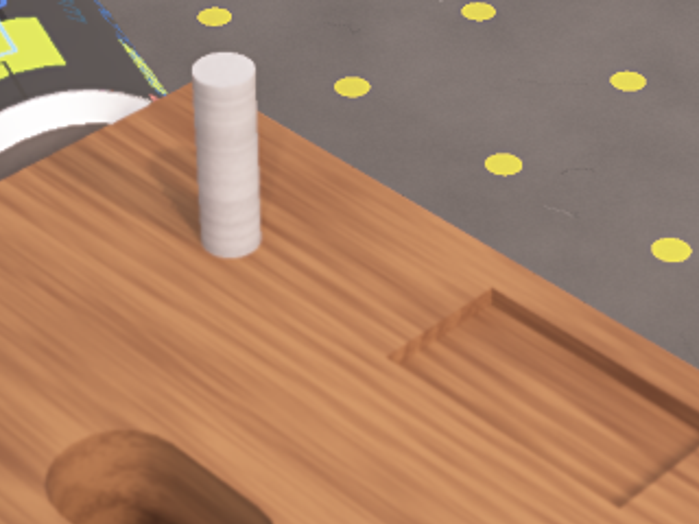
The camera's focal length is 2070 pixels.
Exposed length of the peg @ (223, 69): 3.2 cm
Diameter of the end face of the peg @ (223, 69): 1.0 cm
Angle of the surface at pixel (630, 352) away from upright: 90 deg
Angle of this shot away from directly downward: 52 deg
